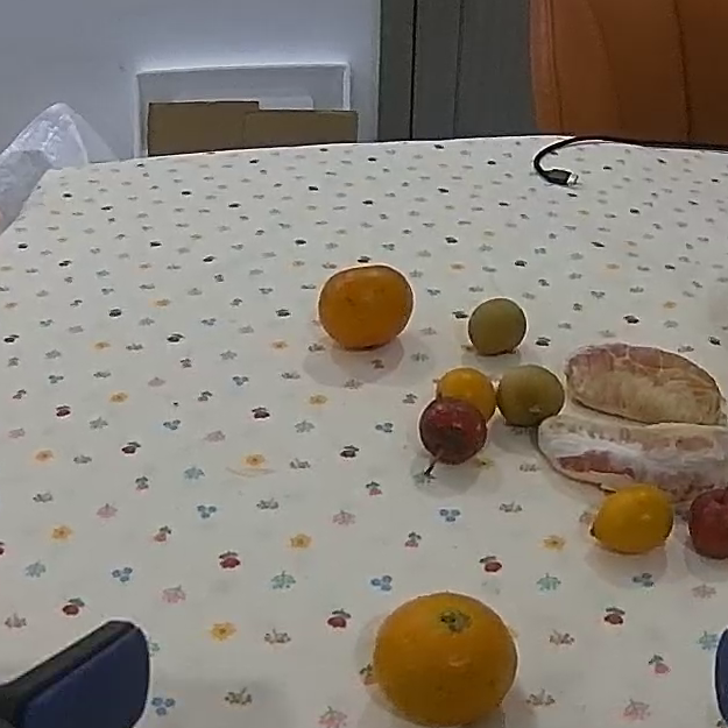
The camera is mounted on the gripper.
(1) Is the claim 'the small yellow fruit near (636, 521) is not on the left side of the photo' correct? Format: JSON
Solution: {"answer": "yes"}
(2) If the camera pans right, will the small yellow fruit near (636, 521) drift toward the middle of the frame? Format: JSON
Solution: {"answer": "yes"}
